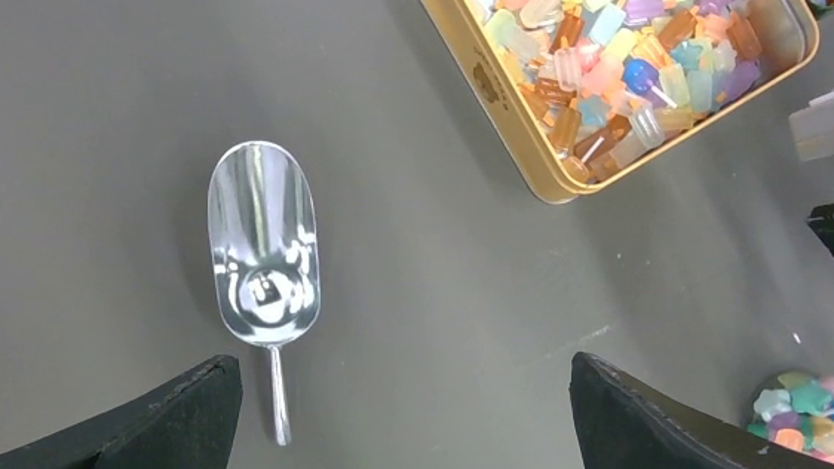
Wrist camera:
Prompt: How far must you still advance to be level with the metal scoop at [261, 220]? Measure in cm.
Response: Ignoring sideways offset, the metal scoop at [261, 220] is ahead of the fingertips along the approach axis by 15.2 cm.

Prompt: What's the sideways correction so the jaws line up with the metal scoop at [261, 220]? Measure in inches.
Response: To be in line with the metal scoop at [261, 220], the fingertips should slide 3.0 in left.

